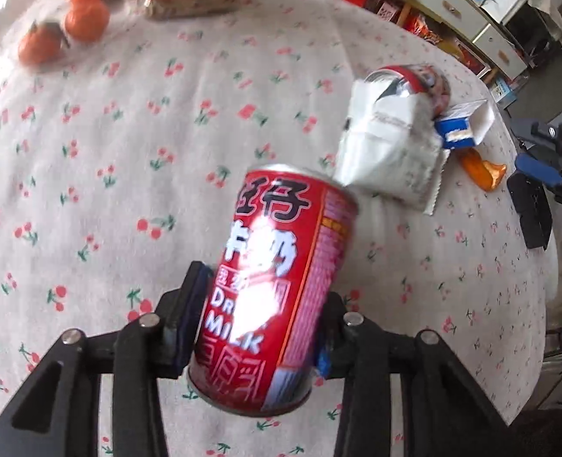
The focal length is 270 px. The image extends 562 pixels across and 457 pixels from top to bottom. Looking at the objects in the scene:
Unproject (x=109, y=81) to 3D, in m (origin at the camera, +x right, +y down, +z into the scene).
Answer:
(-0.113, -0.097, 0.130)

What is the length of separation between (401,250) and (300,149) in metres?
0.094

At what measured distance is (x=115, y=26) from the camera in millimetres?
140

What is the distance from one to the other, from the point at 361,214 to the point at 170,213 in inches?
4.36

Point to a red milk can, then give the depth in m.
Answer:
(273, 290), 0.079 m

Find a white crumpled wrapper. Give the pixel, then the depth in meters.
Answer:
(386, 147), 0.147 meters

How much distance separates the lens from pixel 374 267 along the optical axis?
0.154 metres

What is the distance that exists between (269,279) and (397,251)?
0.116 metres

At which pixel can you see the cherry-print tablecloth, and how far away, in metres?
(87,190), 0.113 metres

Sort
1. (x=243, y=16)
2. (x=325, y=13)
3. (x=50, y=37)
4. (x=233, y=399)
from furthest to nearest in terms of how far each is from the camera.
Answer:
1. (x=325, y=13)
2. (x=243, y=16)
3. (x=50, y=37)
4. (x=233, y=399)

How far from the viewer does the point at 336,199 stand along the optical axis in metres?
0.087

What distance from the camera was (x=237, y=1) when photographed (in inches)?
6.89

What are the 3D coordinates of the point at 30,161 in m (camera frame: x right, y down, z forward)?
(-0.149, -0.037, 0.103)

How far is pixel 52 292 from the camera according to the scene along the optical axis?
95mm

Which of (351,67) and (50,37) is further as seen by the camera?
(351,67)

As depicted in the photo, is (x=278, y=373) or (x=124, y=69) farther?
(x=124, y=69)

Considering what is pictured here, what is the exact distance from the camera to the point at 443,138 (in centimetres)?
15.7

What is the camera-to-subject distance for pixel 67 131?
114 millimetres

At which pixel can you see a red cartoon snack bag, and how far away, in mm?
(421, 78), 152 mm

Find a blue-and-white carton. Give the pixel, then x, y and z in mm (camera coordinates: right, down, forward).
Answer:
[462, 128], at (133, -66, 149)

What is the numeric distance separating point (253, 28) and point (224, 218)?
17.0cm

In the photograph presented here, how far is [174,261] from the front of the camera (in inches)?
4.75

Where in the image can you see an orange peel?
(482, 172)
